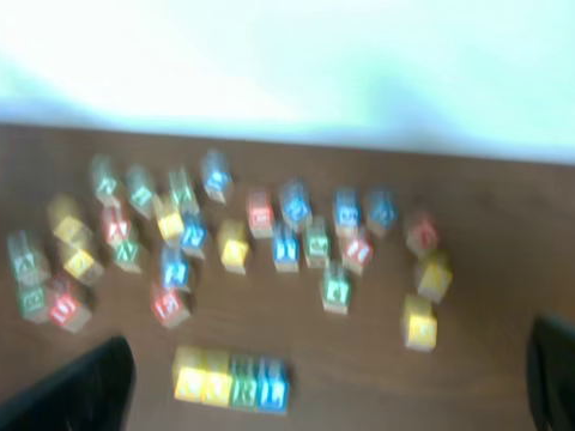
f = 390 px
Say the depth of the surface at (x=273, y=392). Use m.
0.419 meters

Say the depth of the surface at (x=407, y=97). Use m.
0.512 meters

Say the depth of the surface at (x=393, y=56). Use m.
0.462 meters

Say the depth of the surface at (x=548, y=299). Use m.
0.456 meters

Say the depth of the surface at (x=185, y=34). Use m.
0.491 meters

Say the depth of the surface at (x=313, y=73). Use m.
0.508 meters

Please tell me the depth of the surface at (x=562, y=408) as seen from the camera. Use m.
0.077 meters

